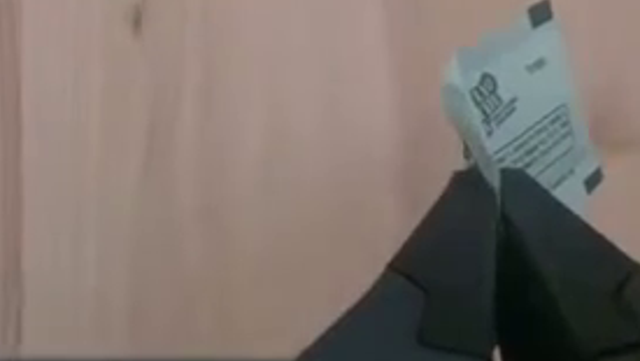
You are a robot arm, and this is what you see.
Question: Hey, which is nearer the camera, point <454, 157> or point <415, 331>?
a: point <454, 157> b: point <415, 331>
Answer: b

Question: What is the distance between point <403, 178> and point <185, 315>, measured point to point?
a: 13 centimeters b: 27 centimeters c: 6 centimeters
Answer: c

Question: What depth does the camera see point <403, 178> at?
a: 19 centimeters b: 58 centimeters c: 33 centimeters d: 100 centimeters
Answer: a

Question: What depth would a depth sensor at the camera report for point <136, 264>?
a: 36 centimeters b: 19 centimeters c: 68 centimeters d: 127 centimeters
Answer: b

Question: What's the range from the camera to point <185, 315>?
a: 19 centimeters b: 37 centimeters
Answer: a

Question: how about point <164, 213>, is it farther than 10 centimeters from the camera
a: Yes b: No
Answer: a

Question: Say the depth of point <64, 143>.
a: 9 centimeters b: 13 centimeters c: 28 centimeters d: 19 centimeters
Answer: d

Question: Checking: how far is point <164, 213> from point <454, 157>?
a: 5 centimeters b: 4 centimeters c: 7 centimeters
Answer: c

